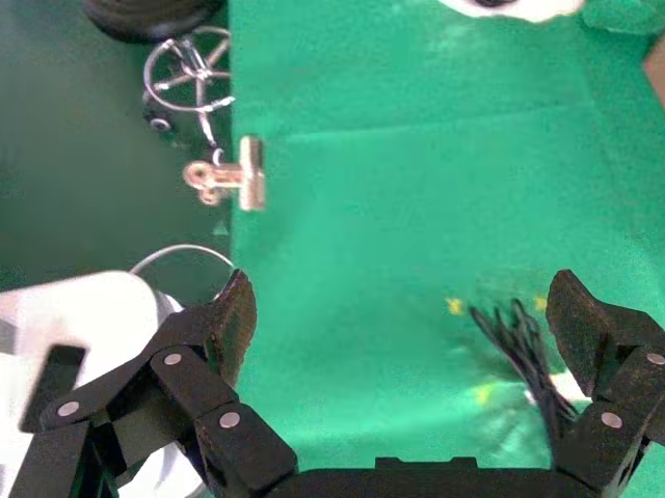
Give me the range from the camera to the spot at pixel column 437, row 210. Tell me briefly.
About 38.1 centimetres.
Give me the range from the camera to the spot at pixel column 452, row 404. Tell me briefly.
About 32.1 centimetres.
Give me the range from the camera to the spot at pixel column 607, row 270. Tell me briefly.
About 34.5 centimetres.
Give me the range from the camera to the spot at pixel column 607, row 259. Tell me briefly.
About 34.8 centimetres.
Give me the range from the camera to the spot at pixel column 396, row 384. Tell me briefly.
About 33.1 centimetres.
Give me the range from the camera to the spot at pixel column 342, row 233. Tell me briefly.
About 38.2 centimetres.
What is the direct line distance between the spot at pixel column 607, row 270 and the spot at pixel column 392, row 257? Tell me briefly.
Approximately 17.3 centimetres.
